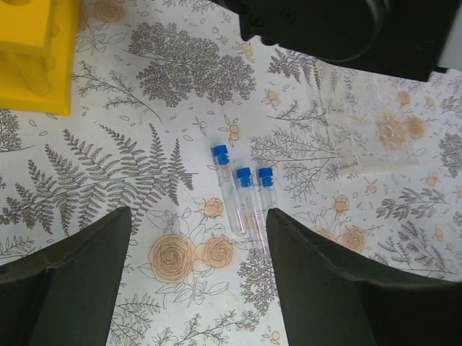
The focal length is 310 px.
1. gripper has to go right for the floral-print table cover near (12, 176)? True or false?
false
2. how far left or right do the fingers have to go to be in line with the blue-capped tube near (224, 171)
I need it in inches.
right: 0.8
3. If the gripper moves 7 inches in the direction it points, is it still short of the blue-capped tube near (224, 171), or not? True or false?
false
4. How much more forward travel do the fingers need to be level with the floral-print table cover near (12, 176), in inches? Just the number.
2.9
